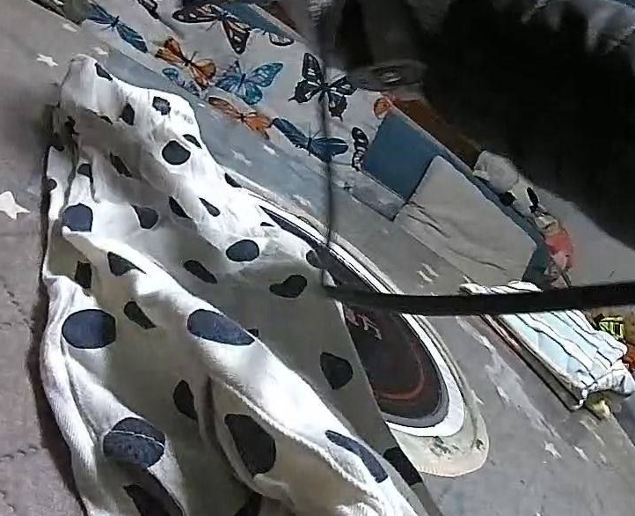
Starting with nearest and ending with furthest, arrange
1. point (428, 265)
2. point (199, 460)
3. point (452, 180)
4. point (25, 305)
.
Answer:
point (199, 460)
point (25, 305)
point (428, 265)
point (452, 180)

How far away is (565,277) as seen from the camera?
9.250 feet

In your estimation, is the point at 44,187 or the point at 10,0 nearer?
the point at 44,187

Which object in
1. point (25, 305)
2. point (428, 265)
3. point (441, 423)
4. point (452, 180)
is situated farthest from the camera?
point (452, 180)

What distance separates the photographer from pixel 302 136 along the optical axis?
2.151 m

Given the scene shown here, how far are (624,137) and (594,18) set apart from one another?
6.3cm

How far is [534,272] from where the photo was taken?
2724mm

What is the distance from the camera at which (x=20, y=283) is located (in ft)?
0.863

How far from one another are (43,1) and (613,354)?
1.500 m

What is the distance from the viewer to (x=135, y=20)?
1.861 m

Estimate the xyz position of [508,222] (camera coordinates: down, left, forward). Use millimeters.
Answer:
(-159, -753, 2550)

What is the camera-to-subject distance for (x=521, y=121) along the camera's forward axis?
30.9 centimetres

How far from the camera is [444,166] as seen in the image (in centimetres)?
244.0

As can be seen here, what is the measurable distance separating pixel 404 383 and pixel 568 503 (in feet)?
0.583

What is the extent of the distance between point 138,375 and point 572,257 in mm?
2956

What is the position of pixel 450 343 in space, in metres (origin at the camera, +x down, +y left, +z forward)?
(0.079, -0.124, 0.600)

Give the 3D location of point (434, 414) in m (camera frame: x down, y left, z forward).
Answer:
(0.108, -0.082, 0.445)

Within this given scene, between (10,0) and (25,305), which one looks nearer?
(25,305)

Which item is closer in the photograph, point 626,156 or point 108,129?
point 626,156

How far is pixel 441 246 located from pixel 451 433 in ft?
6.592

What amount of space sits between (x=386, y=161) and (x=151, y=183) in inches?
80.55

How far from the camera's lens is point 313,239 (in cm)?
58.6

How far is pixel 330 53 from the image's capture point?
35.4 centimetres
